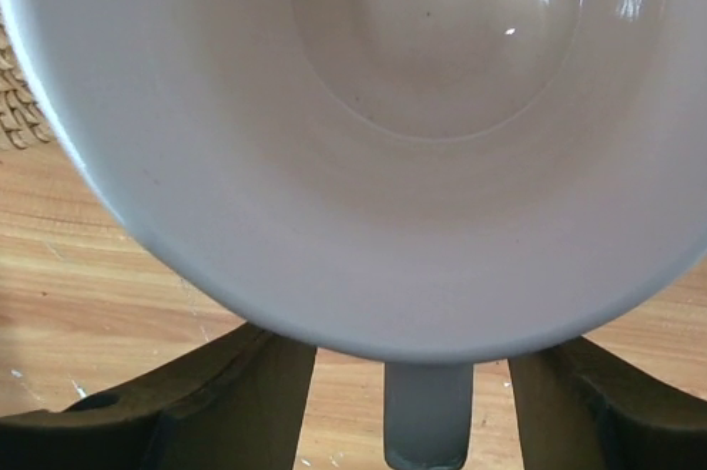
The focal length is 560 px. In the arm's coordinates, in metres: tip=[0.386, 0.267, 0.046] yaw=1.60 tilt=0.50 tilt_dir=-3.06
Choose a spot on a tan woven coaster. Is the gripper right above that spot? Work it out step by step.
Tan woven coaster: pixel (13, 118)
Spot straight below the gripper: (410, 302)
Gap right in the image ≈ -0.111 m
Gap up in the image ≈ 0.045 m
Image right, in the arm's axes = (cos(yaw), sin(yaw)) = (cos(1.60), sin(1.60)) = (-0.029, 1.000)
Image up, in the arm's axes = (-sin(yaw), cos(yaw)) = (-1.000, -0.029)
Move = gap right × image right + gap up × image up = -0.111 × (-0.029, 1.000) + 0.045 × (-1.000, -0.029) = (-0.042, -0.112) m
New position = tip + move = (0.386, 0.267) + (-0.042, -0.112) = (0.344, 0.155) m
Distance to move = √((-0.042)² + (-0.112)²) = 0.120 m
Lined up (within 0.02 m)? 0.120 ≥ 0.02, so no
